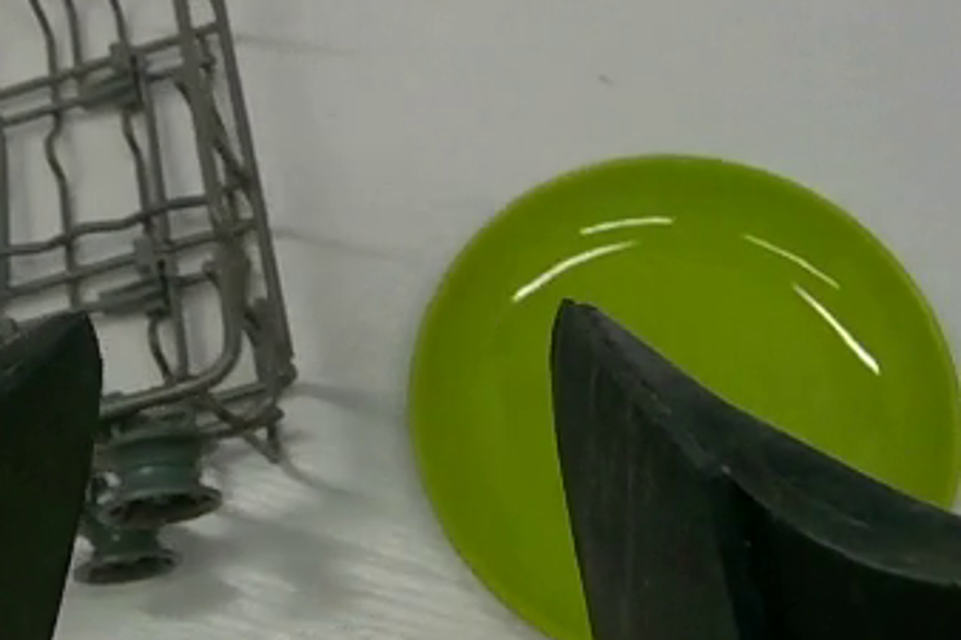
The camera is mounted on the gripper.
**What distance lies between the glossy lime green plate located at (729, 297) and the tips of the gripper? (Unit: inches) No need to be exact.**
About 9 in.

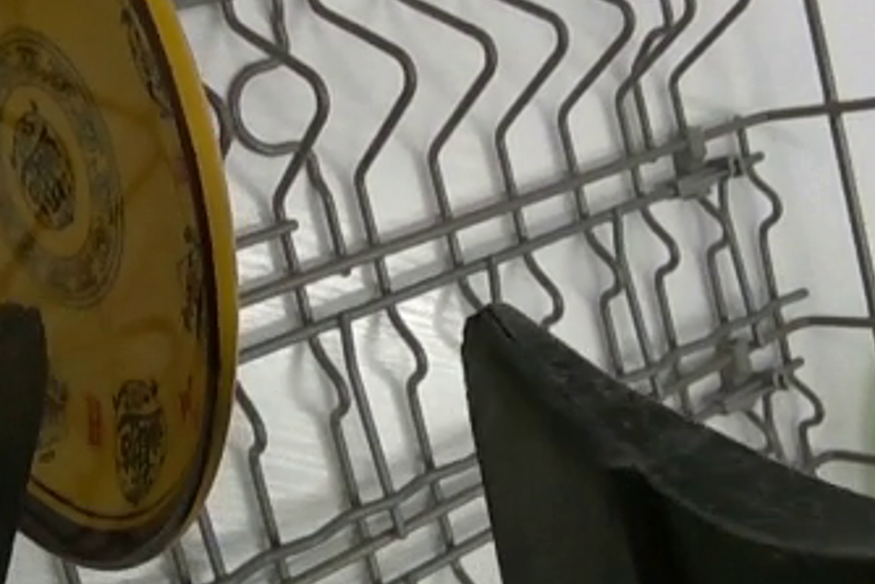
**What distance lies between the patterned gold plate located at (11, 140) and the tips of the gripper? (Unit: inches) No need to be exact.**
About 3 in.

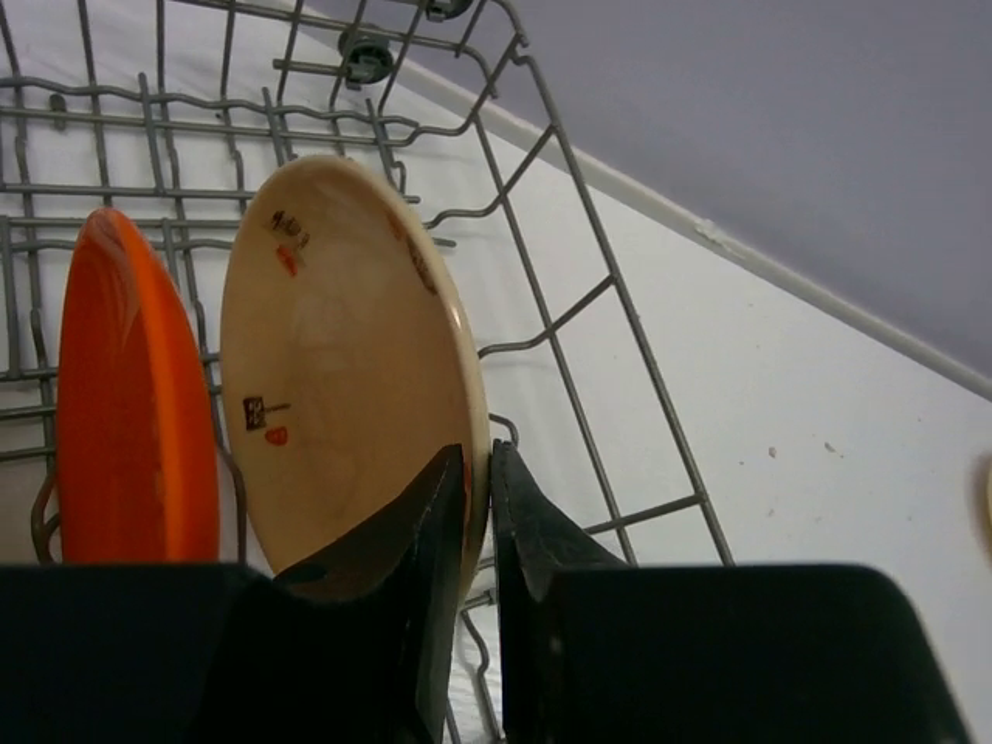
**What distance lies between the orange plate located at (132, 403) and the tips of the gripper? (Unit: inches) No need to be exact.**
About 4 in.

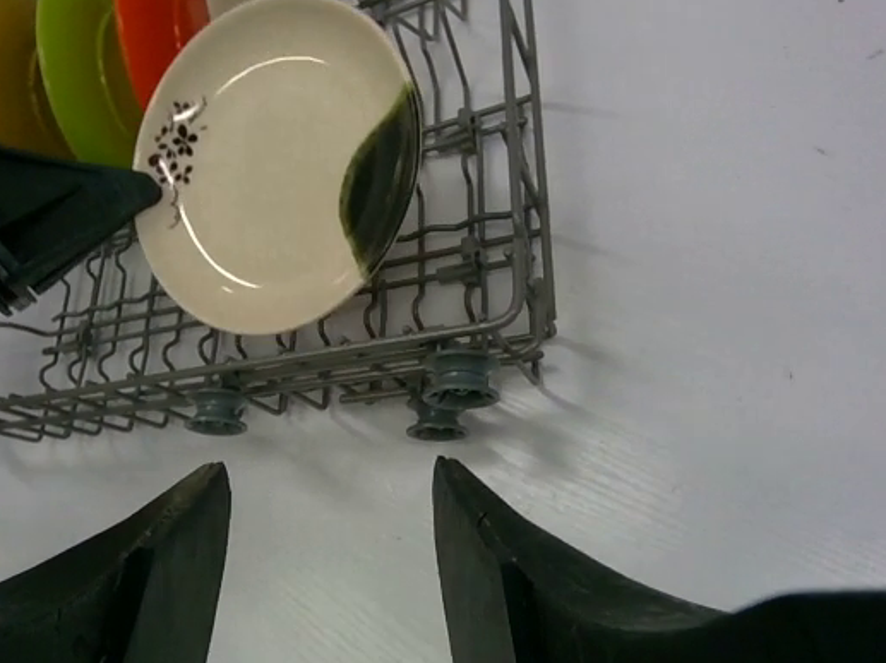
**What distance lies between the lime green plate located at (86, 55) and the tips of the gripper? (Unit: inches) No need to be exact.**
About 14 in.

